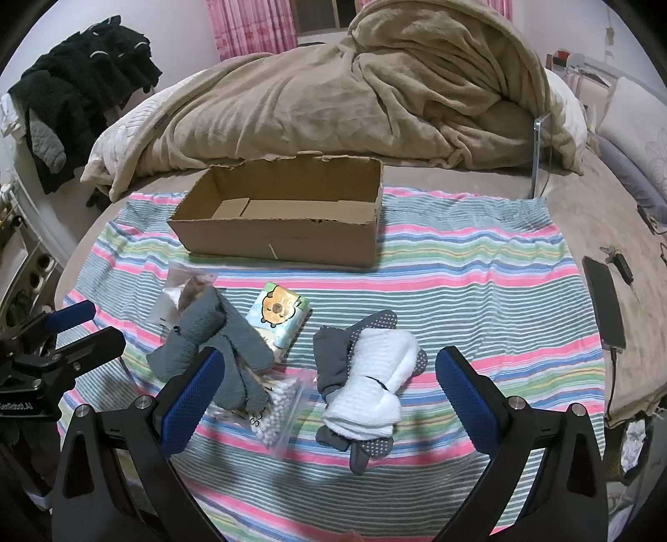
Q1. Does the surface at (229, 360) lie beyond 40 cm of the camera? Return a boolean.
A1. False

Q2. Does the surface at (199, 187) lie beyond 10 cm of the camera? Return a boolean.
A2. True

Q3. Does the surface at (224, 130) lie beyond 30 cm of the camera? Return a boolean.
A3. True

